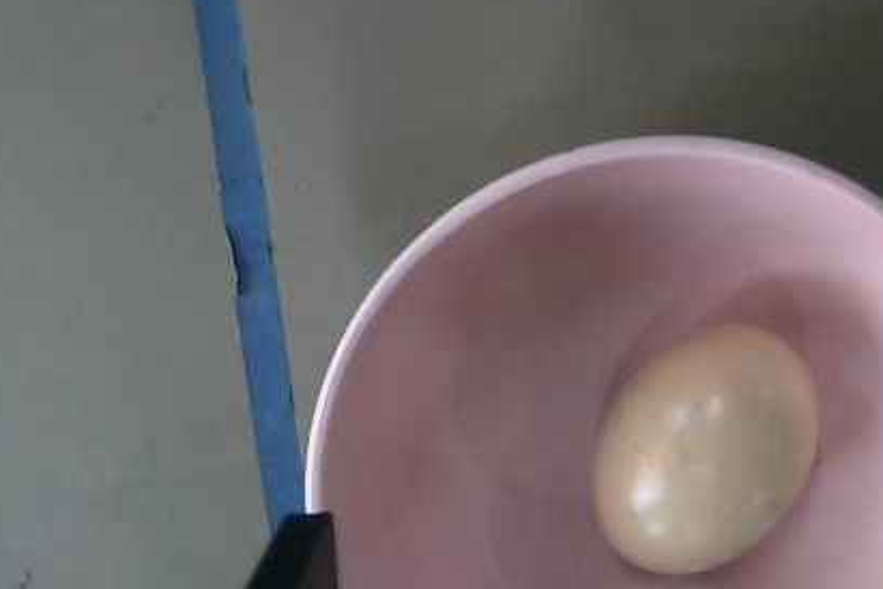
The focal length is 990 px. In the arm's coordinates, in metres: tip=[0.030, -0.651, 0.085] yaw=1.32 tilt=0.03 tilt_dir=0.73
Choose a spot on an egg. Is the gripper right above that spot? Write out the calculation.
Egg: at (703, 456)
Where the gripper would land: (587, 391)
Gap right in the picture ≈ 0.023 m
Gap up in the picture ≈ -0.005 m
Picture right, in the arm's axes = (cos(yaw), sin(yaw)) = (cos(1.32), sin(1.32)) = (0.248, 0.969)
Picture up, in the arm's axes = (-sin(yaw), cos(yaw)) = (-0.969, 0.248)
Move = gap right × picture right + gap up × picture up = 0.023 × (0.248, 0.969) + (-0.005) × (-0.969, 0.248) = (0.011, 0.021) m
Goal = tip + move = (0.030, -0.651) + (0.011, 0.021) = (0.041, -0.630) m
Distance to move = √(0.011² + 0.021²) = 0.024 m
Lined up (within 0.02 m)? 0.024 ≥ 0.02, so no
